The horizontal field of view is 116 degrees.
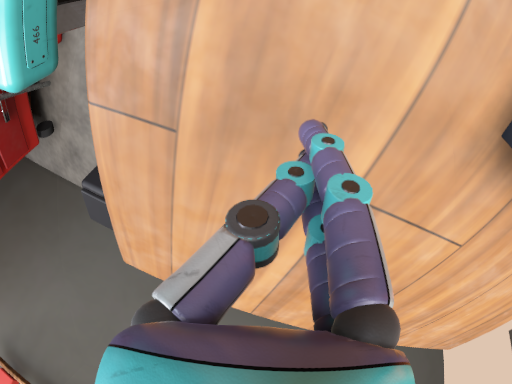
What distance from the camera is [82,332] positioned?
113.6 cm

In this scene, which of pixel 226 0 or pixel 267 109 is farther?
pixel 267 109

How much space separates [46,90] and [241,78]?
189.9 cm

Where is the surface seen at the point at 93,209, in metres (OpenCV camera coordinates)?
(-0.944, 0.102, 1.261)

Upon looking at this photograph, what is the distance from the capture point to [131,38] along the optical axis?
0.136 m

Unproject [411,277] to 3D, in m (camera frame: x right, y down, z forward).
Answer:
(0.174, 0.095, 0.235)

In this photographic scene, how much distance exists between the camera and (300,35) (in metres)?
0.118

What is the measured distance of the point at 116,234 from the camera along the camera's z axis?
32.2 centimetres

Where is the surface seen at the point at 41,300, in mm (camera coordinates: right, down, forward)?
(-1424, 720, 1142)

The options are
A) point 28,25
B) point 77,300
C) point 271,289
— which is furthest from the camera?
point 77,300

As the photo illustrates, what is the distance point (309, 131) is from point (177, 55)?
0.102 meters

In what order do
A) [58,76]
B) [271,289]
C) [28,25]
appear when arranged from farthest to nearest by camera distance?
[58,76] > [271,289] > [28,25]

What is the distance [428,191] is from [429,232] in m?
0.050

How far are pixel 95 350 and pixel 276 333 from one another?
170.4cm

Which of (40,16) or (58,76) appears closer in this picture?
(40,16)

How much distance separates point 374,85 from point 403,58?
24mm

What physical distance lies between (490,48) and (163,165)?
0.256 m

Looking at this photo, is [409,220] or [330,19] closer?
[330,19]

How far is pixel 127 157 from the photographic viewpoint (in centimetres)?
21.2

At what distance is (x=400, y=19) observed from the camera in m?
0.096

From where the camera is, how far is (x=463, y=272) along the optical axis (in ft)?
0.694

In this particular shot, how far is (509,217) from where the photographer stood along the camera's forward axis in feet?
0.492

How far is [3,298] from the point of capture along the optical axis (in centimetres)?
100.4
